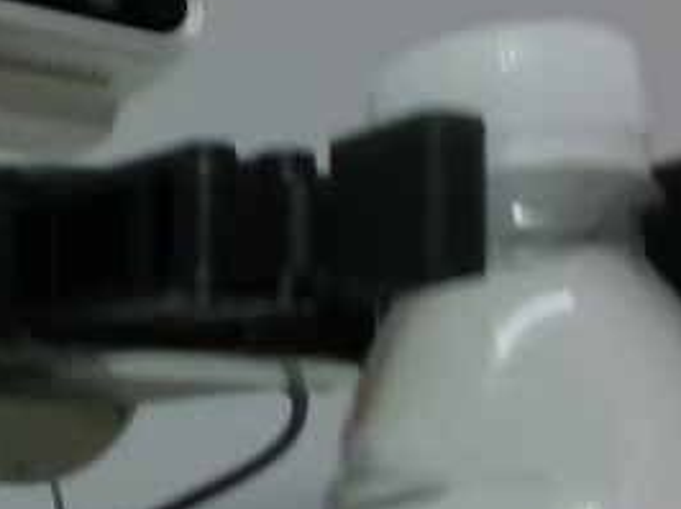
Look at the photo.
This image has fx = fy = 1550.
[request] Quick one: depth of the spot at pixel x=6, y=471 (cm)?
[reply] It's roughly 27.9 cm from the lens.
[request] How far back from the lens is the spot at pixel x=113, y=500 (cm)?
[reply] Roughly 76.4 cm from the viewpoint.
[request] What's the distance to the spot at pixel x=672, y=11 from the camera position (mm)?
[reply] Approximately 779 mm.
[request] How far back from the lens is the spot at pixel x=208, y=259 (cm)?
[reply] The depth is 18.7 cm.
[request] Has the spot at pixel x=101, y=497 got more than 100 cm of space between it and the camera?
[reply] No.
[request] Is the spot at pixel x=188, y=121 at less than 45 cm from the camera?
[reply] No.
